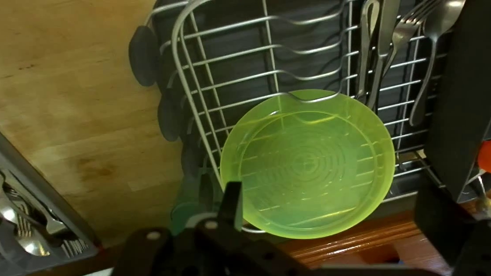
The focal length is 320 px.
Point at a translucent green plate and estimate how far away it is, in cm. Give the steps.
Pixel: (308, 150)
Opposite edges: (220, 168), (394, 165)
Span in pixels = sqrt((394 - 220)**2 + (168 - 165)**2) = 174 px
Physical span ~ 18.6 cm
Depth = focal length * physical span / span in pixels = 320 * 18.6 / 174 = 34.2 cm
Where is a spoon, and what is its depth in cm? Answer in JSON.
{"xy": [439, 22], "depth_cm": 35.8}
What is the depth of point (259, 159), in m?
0.377
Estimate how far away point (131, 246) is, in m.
0.102
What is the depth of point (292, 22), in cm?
32.8
